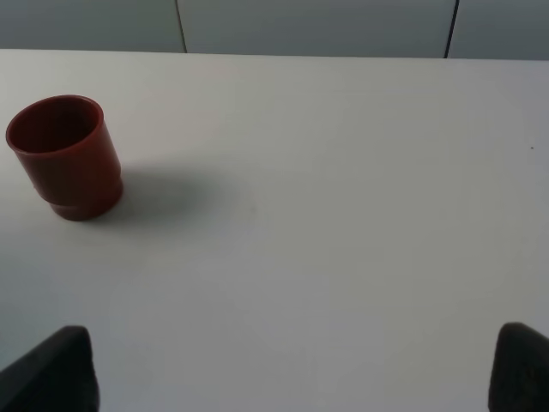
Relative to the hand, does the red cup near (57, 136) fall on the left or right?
left
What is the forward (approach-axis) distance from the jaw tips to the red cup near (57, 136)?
roughly 34.2 cm
